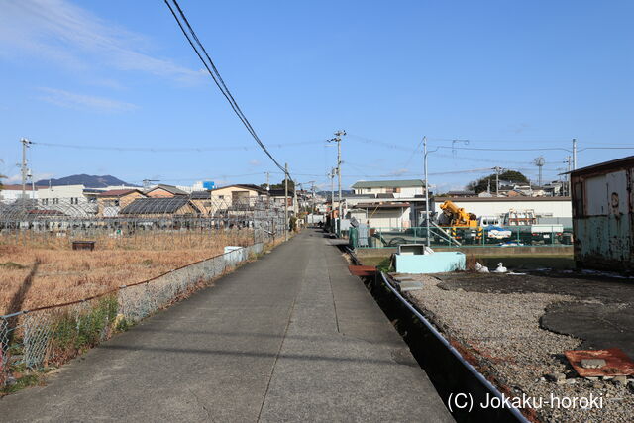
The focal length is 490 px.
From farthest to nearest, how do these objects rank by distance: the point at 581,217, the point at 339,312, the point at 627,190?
the point at 581,217, the point at 627,190, the point at 339,312

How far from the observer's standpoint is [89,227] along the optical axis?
40594 mm

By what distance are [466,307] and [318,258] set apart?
54.6 ft

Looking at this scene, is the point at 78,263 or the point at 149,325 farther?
the point at 78,263

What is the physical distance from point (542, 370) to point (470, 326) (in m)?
2.94

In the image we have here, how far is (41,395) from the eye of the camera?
570cm

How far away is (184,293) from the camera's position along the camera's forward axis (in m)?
13.2

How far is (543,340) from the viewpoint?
7.98 metres

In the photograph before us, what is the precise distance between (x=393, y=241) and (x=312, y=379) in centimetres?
2490

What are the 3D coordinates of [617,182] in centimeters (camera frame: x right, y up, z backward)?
(957, 91, -1548)

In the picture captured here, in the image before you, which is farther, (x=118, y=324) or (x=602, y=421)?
(x=118, y=324)

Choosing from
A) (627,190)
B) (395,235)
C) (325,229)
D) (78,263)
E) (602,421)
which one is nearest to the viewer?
(602,421)

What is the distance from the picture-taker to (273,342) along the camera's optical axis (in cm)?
836

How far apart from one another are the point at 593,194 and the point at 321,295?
10.4 m

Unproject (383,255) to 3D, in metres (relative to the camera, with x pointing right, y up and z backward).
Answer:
(3.96, -2.58, -28.78)

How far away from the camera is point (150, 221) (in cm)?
3834

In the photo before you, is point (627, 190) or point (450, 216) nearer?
point (627, 190)

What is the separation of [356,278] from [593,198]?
8.82 meters

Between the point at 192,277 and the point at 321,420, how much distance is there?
9853mm

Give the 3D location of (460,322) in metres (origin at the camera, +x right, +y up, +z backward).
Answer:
(2.86, -2.22, -9.71)

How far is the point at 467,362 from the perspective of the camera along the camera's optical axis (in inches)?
247

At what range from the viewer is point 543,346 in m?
7.61

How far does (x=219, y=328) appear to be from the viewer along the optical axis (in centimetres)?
946
